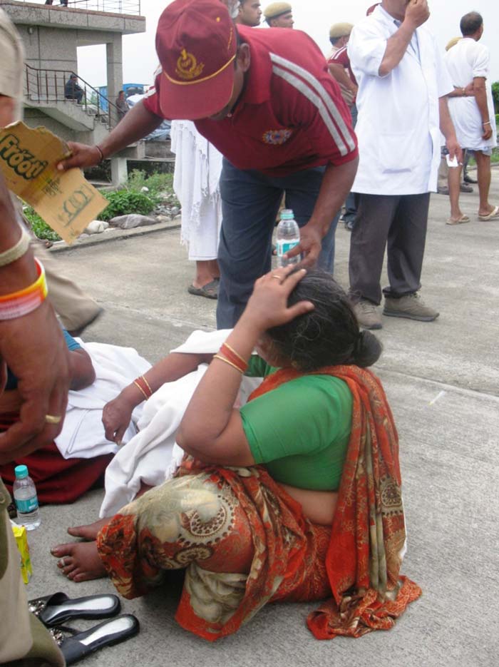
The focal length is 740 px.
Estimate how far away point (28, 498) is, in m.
2.51
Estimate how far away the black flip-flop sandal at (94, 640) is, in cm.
195.7
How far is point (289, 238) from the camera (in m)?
3.15
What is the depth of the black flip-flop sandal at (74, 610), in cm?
206.6
